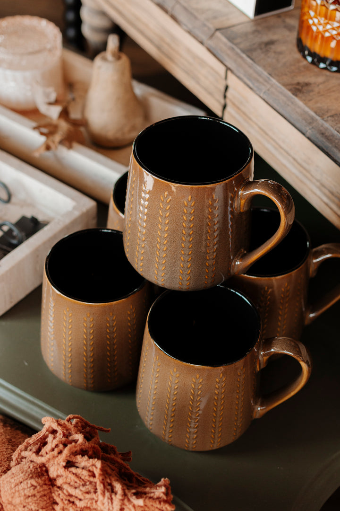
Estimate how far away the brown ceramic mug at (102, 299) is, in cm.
45.7
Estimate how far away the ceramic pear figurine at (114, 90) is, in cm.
74.9
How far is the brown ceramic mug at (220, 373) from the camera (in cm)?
41.6
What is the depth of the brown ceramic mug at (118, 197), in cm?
51.6
